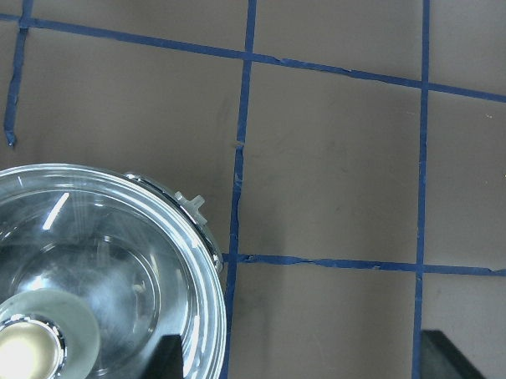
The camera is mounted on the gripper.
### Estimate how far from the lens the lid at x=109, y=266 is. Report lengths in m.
0.376

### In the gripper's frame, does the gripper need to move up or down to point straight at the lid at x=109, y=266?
down

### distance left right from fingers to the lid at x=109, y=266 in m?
0.168 to the left

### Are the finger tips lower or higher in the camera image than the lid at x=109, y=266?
lower

